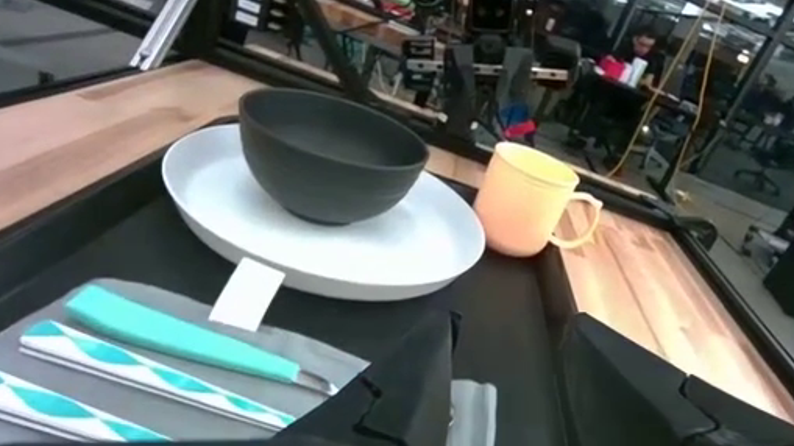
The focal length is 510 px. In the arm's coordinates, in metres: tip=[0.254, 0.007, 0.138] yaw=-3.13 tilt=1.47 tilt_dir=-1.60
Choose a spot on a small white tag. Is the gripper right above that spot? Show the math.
Small white tag: at (250, 289)
Spot straight below the gripper: below the picture
Offset right in the picture ≈ -0.103 m
Offset up in the picture ≈ 0.159 m
Picture right, in the arm's axes = (cos(yaw), sin(yaw)) = (cos(-3.13), sin(-3.13)) = (-1.000, -0.012)
Picture up, in the arm's axes = (-sin(yaw), cos(yaw)) = (0.012, -1.000)
Move = offset right × picture right + offset up × picture up = -0.103 × (-1.000, -0.012) + 0.159 × (0.012, -1.000) = (0.105, -0.158) m
Target = tip + move = (0.254, 0.007) + (0.105, -0.158) = (0.359, -0.151) m
Distance to move = √(0.105² + (-0.158)²) = 0.190 m
Lined up (within 0.02 m)? 0.190 ≥ 0.02, so no
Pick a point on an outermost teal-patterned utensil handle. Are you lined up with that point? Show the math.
Outermost teal-patterned utensil handle: at (116, 317)
Spot straight below the gripper: below the picture
Offset right in the picture ≈ -0.156 m
Offset up in the picture ≈ 0.123 m
Picture right, in the arm's axes = (cos(yaw), sin(yaw)) = (cos(-3.13), sin(-3.13)) = (-1.000, -0.012)
Picture up, in the arm's axes = (-sin(yaw), cos(yaw)) = (0.012, -1.000)
Move = offset right × picture right + offset up × picture up = -0.156 × (-1.000, -0.012) + 0.123 × (0.012, -1.000) = (0.157, -0.121) m
Target = tip + move = (0.254, 0.007) + (0.157, -0.121) = (0.411, -0.114) m
Distance to move = √(0.157² + (-0.121)²) = 0.198 m
Lined up (within 0.02 m)? 0.198 ≥ 0.02, so no
